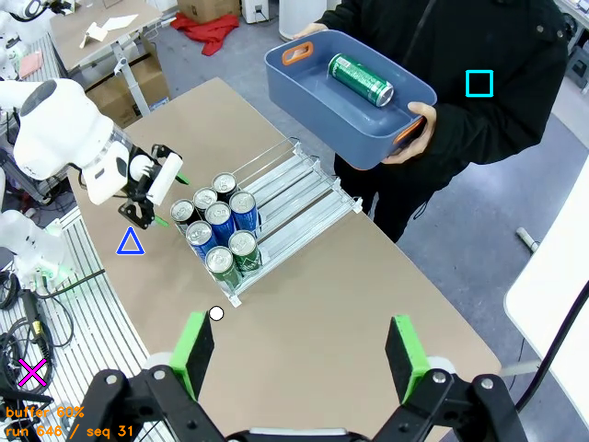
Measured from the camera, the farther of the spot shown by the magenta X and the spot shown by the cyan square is the spot shown by the magenta X.
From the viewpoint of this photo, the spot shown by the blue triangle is 767 millimeters away.
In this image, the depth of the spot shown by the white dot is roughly 690 millimeters.
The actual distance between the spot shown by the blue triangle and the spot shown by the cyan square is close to 868 millimeters.
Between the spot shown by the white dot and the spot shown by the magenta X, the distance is 680 millimeters.
